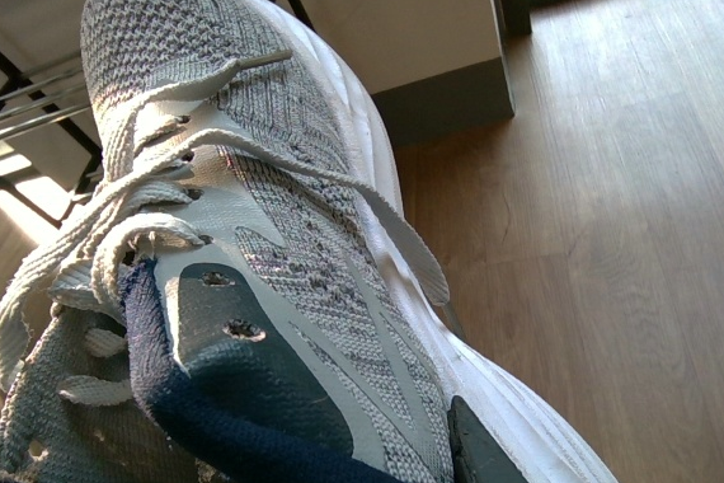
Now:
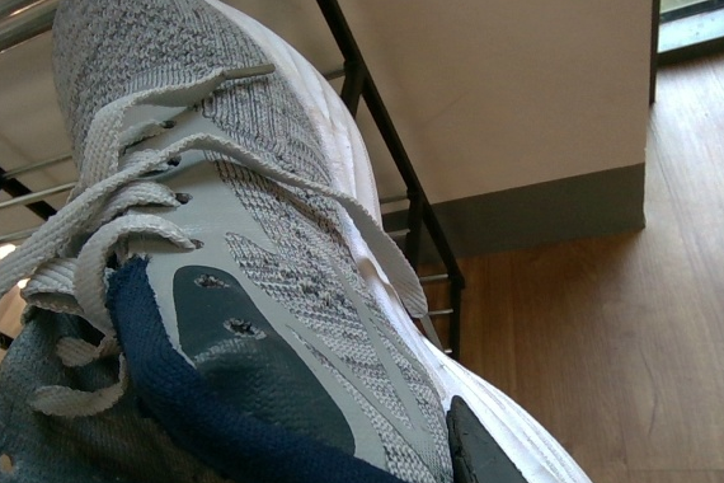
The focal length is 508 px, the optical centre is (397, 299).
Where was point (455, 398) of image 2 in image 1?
on the gripper
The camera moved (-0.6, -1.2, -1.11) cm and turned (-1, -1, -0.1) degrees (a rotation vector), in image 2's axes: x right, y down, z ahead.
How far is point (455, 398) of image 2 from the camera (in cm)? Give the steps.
Match in image 1: it moves with the camera, so can't triangulate
Depth by eye ≈ 9.5 cm
